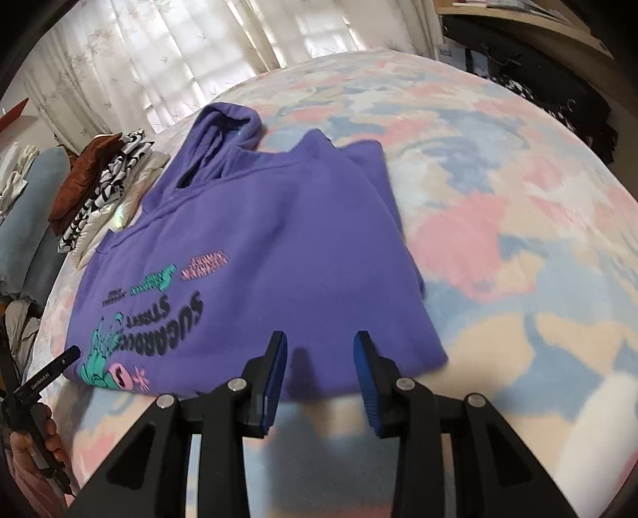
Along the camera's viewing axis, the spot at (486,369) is 4.2 inches out.
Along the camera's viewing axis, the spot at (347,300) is 5.7 inches out.
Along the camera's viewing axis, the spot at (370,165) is 8.3 inches out.
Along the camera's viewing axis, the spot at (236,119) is 16.1 inches out.
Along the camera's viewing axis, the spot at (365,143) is 9.4 inches out.
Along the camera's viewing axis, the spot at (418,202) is 7.8 inches out.
